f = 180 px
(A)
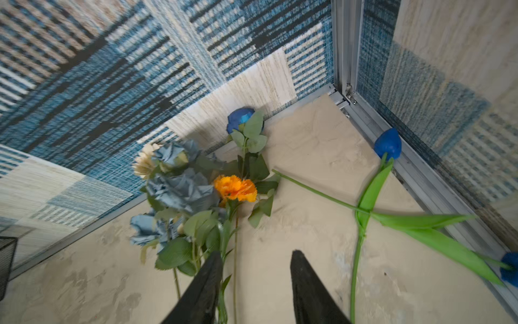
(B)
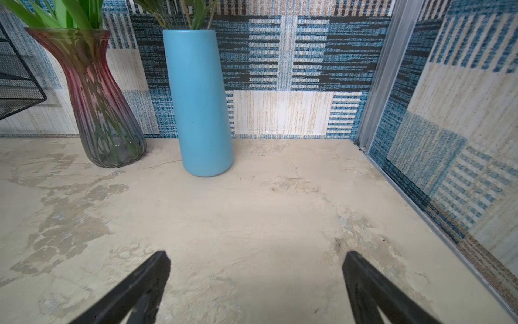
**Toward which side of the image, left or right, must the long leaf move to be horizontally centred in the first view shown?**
left

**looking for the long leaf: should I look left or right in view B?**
left

